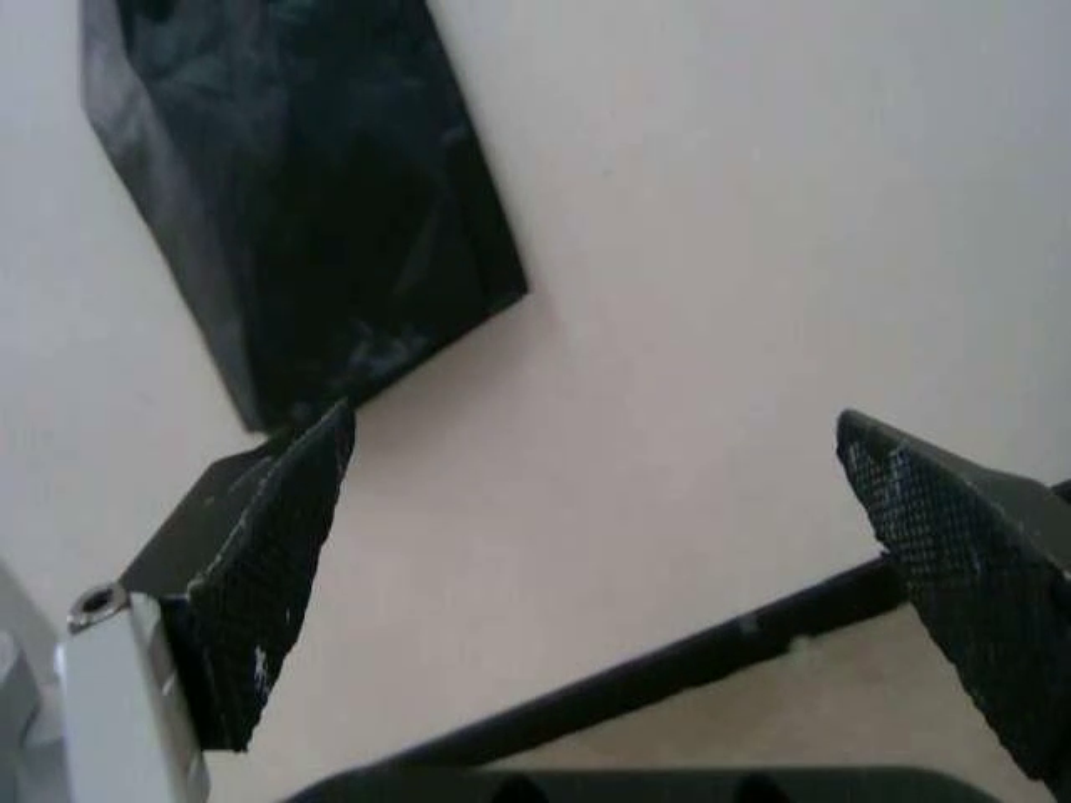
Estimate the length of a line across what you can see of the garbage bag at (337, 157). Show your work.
Actual size ≈ 27.9 cm
Edge pixels: (151, 228), (464, 109)
Size in pixels = √((464 − 151)² + (228 − 109)²) = 335 px
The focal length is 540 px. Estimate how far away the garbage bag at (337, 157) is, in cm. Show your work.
Depth = focal length × actual size / size in pixels = 540 × 27.9 / 335 = 45.0 cm
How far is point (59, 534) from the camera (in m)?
0.63
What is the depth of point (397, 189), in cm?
42.1
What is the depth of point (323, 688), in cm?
66.3
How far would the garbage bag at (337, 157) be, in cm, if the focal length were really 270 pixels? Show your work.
Depth = focal length × actual size / size in pixels = 270 × 27.9 / 335 = 22.5 cm
